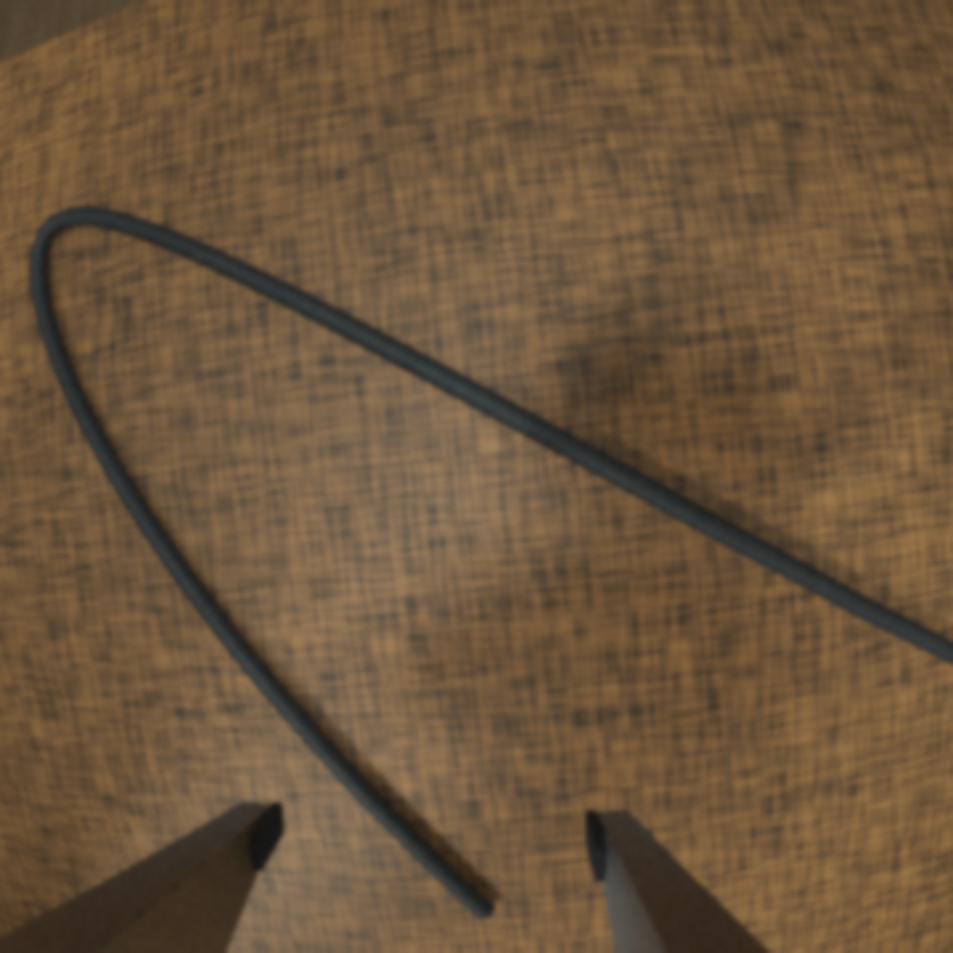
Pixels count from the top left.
[request] The spot at x=890, y=435 is on the left or the right of the end effector?
(1) right
(2) left
[reply] 1
[request] Starting from the current fingertip position, how should the arm move in the gripper frame to reach the spot at x=890, y=559?
(1) left 4.6 inches; down 1.3 inches; forward 2.7 inches
(2) right 4.6 inches; up 1.3 inches; forward 2.7 inches
(3) right 4.6 inches; down 1.3 inches; forward 2.7 inches
(4) left 4.6 inches; up 1.3 inches; forward 2.7 inches
[reply] 2
[request] How deep is the spot at x=41, y=681 relative to the fingertips, in the gripper's pointing direction?
(1) 3.5 inches
(2) 2.3 inches
(3) 5.3 inches
[reply] 1
[request] By how much, and which way, is the spot at x=41, y=681 off to the side of the gripper?
(1) left 5.4 inches
(2) right 5.4 inches
[reply] 1
[request] How much more must the gripper move forward for its fingers to be level with the spot at x=890, y=435?
(1) 2.7 inches
(2) 1.3 inches
(3) 1.9 inches
[reply] 1
